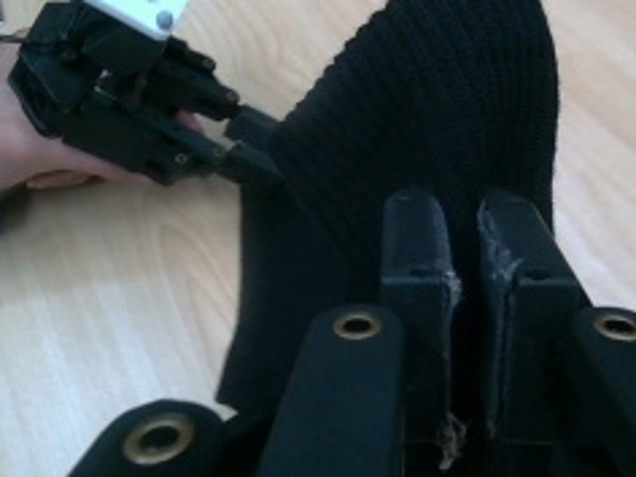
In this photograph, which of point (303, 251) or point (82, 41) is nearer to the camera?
point (82, 41)

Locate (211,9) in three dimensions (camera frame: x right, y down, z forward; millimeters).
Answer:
(-79, -173, 446)

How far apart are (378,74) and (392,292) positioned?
42mm

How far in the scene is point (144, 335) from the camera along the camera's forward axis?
319mm

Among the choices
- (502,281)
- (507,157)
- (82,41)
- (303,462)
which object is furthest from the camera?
(82,41)

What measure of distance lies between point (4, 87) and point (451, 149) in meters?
0.271

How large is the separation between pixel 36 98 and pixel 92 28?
4.4 centimetres

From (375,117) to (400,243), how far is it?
30 mm

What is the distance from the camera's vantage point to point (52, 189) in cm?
37.6

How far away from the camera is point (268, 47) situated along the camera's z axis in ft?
1.371

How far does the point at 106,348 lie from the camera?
31.8 cm

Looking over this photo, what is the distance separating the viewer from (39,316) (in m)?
0.333

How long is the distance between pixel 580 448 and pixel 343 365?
0.094ft

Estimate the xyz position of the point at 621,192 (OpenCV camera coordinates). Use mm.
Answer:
(177, -27, 321)

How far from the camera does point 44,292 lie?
0.341 metres

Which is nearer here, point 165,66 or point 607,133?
point 165,66

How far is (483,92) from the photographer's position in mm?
94

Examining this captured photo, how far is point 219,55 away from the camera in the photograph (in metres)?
0.420

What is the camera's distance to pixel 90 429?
29.8 centimetres

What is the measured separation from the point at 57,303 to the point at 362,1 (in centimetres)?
28.9

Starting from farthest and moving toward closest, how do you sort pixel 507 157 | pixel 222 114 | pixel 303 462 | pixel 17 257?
pixel 17 257 → pixel 222 114 → pixel 507 157 → pixel 303 462

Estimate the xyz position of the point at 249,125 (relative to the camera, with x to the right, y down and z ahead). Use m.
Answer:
(-0.037, -0.063, 0.329)

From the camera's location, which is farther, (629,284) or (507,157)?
(629,284)
